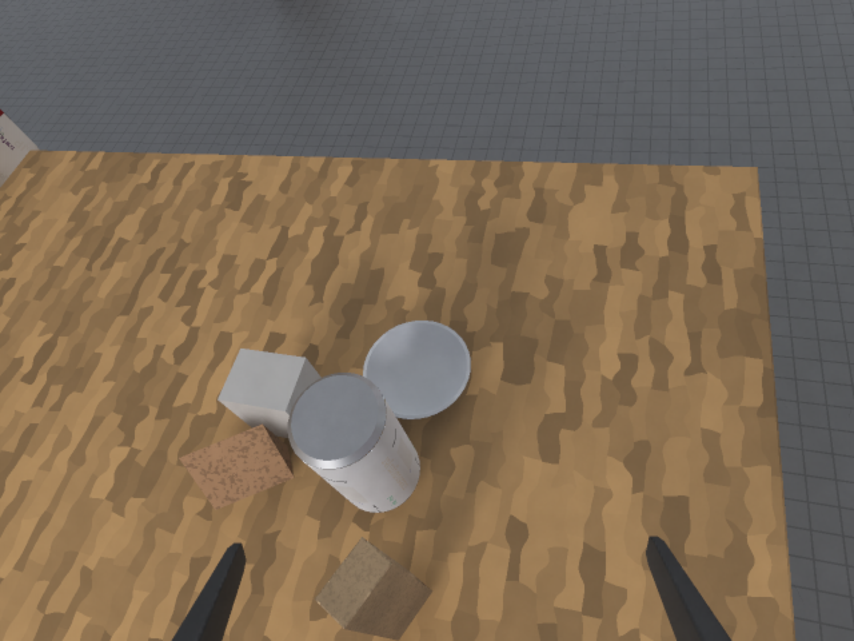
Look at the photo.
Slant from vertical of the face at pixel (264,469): 31°
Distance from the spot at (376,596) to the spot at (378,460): 83 mm
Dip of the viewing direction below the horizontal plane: 57°
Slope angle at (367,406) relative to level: 0°
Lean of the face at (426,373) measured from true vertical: 90°
